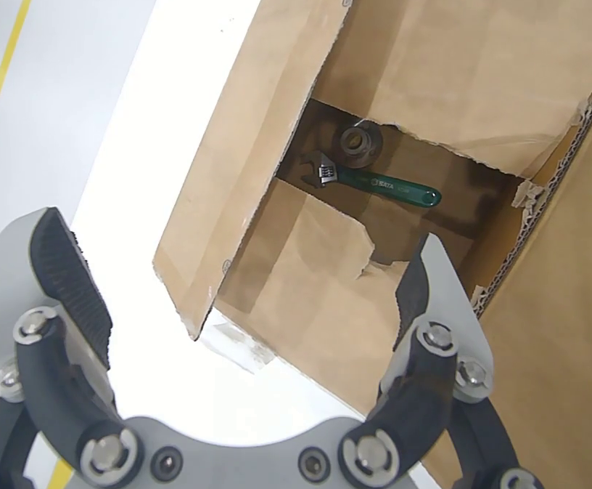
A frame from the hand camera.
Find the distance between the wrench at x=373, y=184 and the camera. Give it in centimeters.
38.5 centimeters
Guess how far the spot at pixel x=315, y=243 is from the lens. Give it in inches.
10.0 inches
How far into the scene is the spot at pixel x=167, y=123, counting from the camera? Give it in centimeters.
49.2 centimeters
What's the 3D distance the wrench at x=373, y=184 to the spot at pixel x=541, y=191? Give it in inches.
6.8 inches
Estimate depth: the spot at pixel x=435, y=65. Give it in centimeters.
24.4 centimeters
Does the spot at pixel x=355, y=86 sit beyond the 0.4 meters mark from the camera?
nope
